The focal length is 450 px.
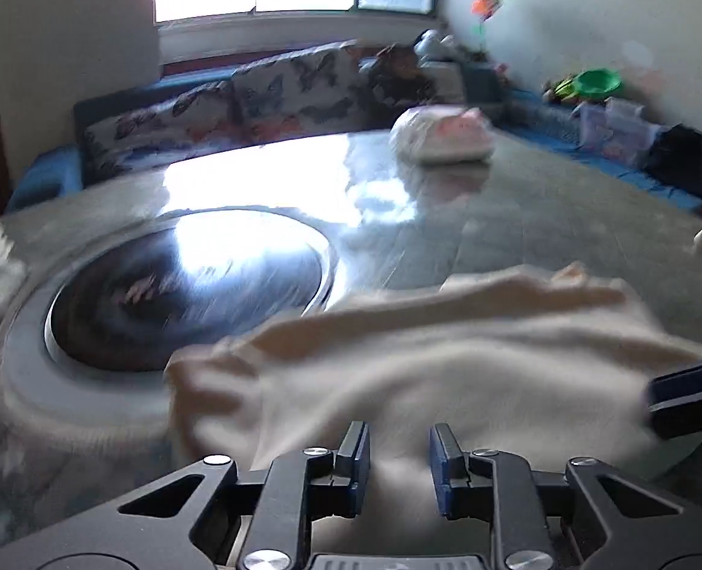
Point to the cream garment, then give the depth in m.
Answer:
(426, 359), 0.198 m

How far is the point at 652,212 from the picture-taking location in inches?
18.48

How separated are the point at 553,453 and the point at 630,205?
0.458 meters

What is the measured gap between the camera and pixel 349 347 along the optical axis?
227mm

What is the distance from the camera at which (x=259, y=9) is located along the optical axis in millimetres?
2425

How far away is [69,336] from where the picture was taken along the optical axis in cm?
27.7

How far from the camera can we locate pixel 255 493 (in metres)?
0.091

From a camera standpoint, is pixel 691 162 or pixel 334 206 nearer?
pixel 334 206

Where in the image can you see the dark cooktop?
(190, 292)

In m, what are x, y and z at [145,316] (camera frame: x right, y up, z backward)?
(-0.146, -0.019, -0.297)

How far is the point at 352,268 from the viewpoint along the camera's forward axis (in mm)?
338

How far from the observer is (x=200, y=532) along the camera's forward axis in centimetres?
6.7

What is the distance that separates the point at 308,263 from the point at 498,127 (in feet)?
7.396

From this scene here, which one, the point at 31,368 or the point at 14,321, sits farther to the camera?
the point at 14,321

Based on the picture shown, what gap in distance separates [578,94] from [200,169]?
84.85 inches

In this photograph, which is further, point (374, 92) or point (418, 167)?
point (374, 92)

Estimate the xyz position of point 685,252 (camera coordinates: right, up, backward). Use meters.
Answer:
(0.348, 0.043, -0.378)

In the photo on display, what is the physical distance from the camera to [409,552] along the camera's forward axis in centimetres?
12.7

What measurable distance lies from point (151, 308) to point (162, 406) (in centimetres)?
10.3
